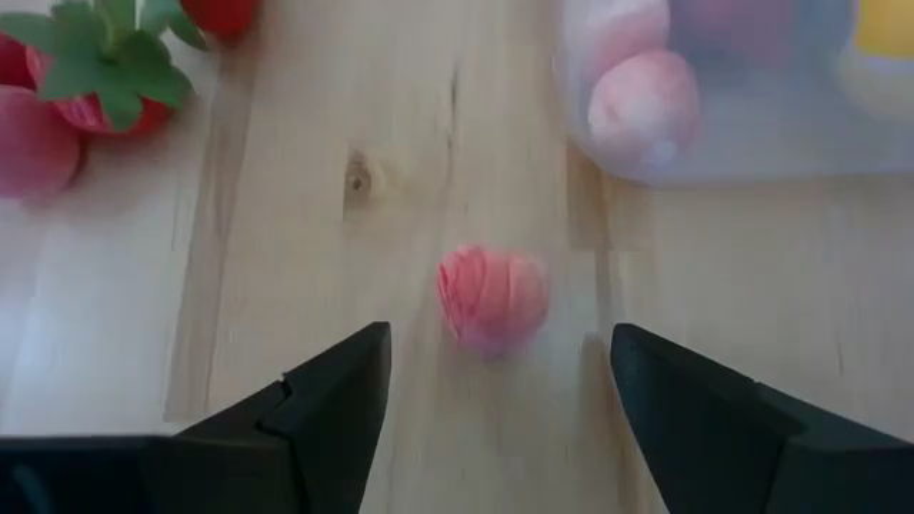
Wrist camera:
> To crop this photo so the red strawberry near column 80, row 107 is cut out but the pink fruit near column 643, row 114 stays in, which side should be trimmed: right or left? Return JSON.
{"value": "left"}
> If someone at the camera is told to take the leftmost of the two, which do they pick, the red strawberry near column 80, row 107 or the pink fruit near column 643, row 114? Return JSON.
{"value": "the red strawberry"}
